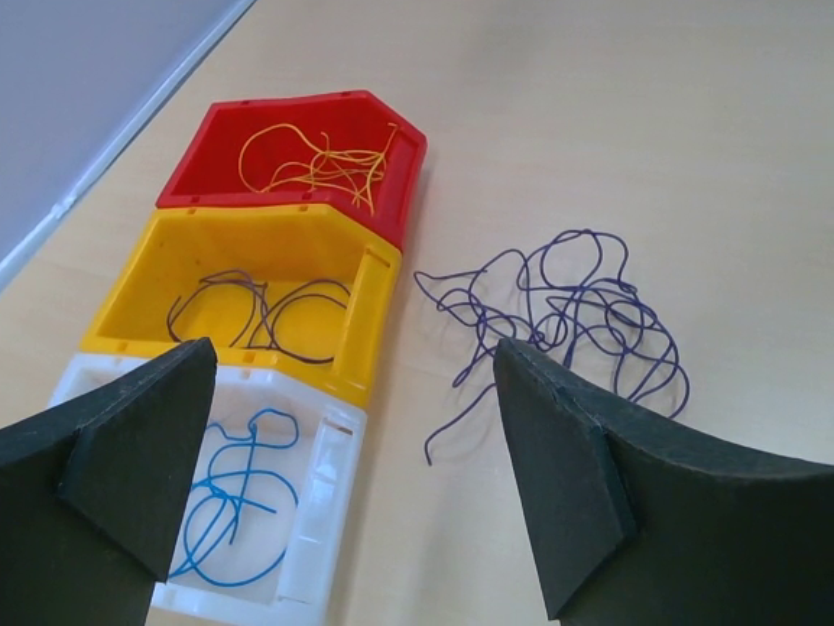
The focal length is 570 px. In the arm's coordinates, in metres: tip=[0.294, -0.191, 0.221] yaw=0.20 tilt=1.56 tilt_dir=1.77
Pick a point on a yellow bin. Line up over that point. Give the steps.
Yellow bin: pixel (289, 246)
Where the gripper would land: (464, 544)
Error right in the picture ≈ -0.096 m
Error up in the picture ≈ 0.189 m
Picture right, in the arm's axes = (cos(yaw), sin(yaw)) = (cos(0.20), sin(0.20)) = (0.980, 0.199)
Picture up, in the arm's axes = (-sin(yaw), cos(yaw)) = (-0.199, 0.980)
Move = error right × picture right + error up × picture up = -0.096 × (0.980, 0.199) + 0.189 × (-0.199, 0.980) = (-0.132, 0.166) m
Goal = tip + move = (0.294, -0.191) + (-0.132, 0.166) = (0.162, -0.025) m
Length of the move = √((-0.132)² + 0.166²) = 0.212 m
Lined up to begin with (within 0.02 m)? 0.212 ≥ 0.02, so no
